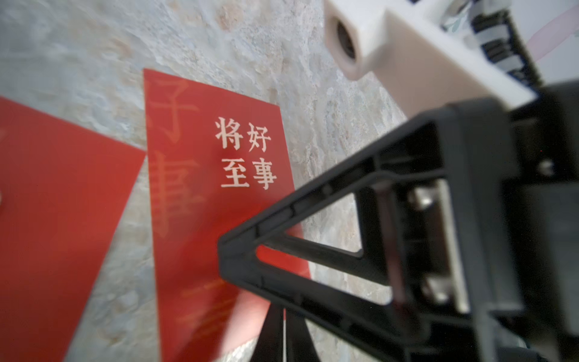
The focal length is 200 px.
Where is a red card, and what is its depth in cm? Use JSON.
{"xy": [69, 172], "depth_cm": 8.2}
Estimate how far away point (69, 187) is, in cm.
8.1
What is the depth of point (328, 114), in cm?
21.3
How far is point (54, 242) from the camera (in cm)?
7.5
